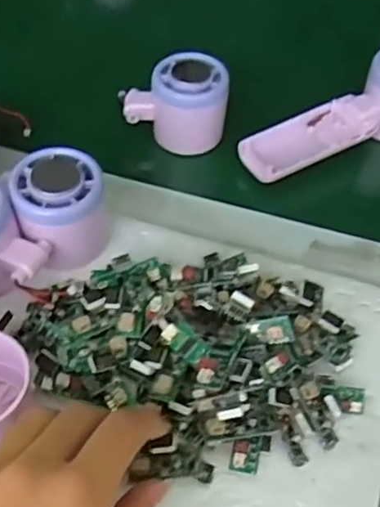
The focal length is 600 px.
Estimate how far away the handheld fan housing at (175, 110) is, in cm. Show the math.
Edge pixels: (121, 101), (228, 101)
Real span ~ 8.2 cm
Apparent span = 228 - 121 = 107 px
Depth = focal length * real span / apparent span = 600 * 8.2 / 107 = 46.0 cm
